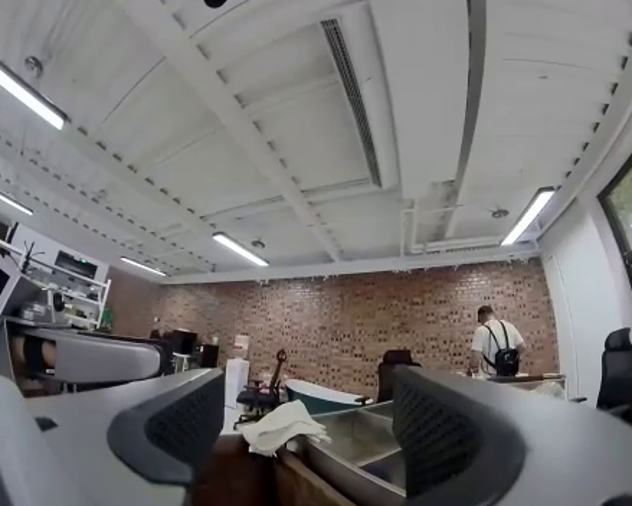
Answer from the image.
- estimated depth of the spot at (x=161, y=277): 5.497m
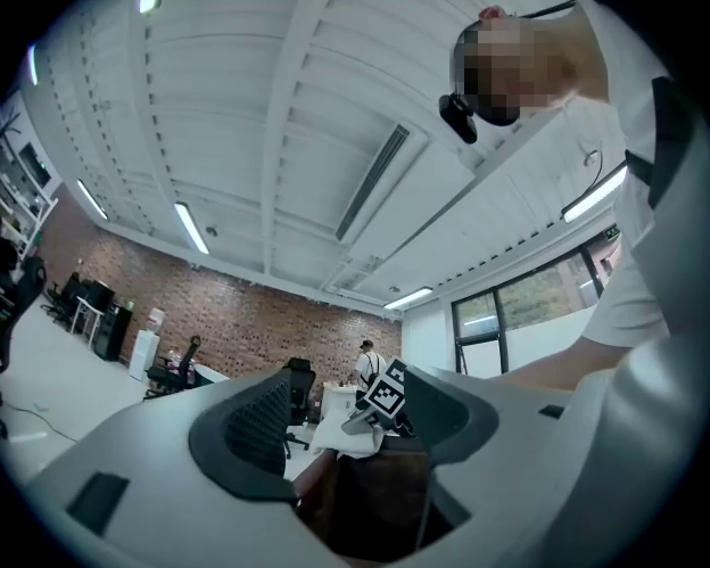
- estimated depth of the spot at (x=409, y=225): 1.706m
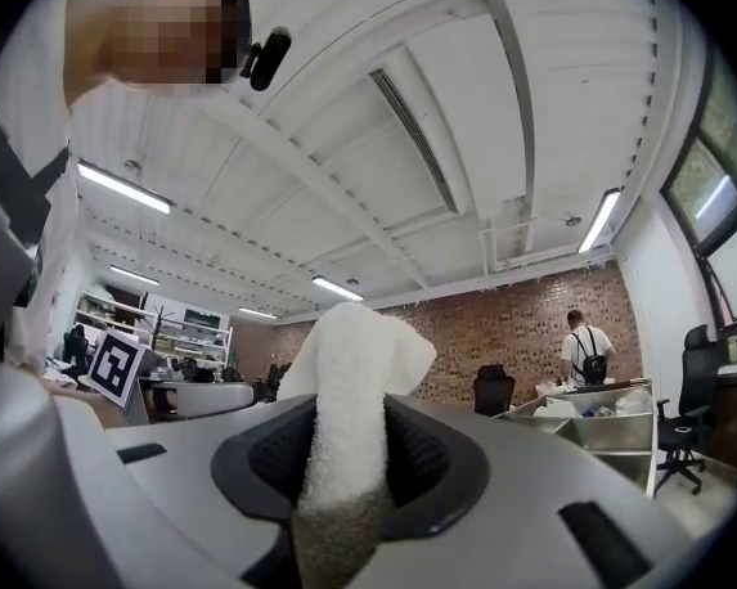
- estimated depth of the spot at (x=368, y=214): 2.193m
